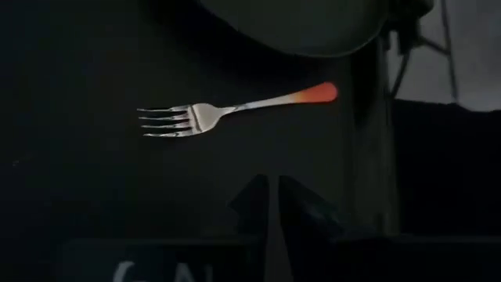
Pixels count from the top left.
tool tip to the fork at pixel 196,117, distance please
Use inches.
About 3.8 in

